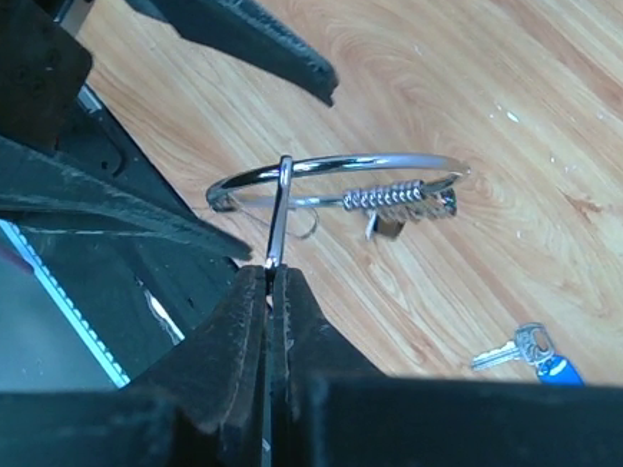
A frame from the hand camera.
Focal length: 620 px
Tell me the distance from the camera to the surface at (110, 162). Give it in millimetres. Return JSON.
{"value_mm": 461}
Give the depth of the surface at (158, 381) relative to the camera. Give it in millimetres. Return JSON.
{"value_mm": 79}
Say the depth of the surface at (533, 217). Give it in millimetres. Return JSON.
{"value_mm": 417}
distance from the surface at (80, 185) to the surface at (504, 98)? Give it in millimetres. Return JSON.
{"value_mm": 343}
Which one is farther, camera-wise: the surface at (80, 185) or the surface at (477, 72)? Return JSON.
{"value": "surface at (477, 72)"}
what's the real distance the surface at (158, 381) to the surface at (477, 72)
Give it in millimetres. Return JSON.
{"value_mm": 393}
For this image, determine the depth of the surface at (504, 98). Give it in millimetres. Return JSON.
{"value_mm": 422}
